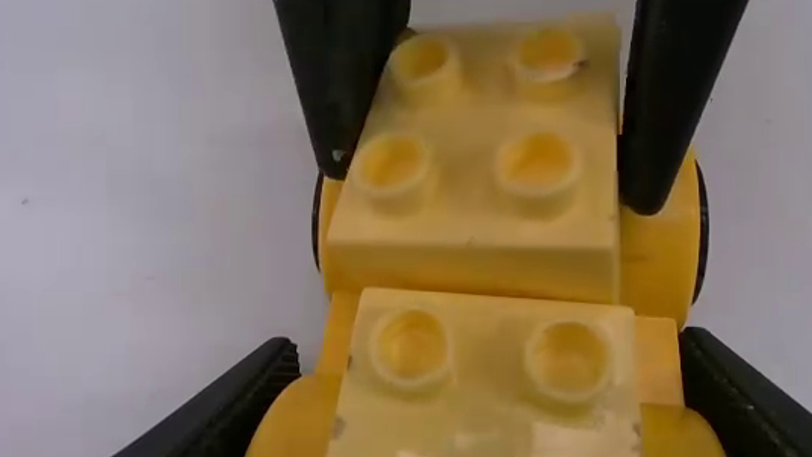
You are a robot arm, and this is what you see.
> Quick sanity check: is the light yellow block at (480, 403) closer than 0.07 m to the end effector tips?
yes
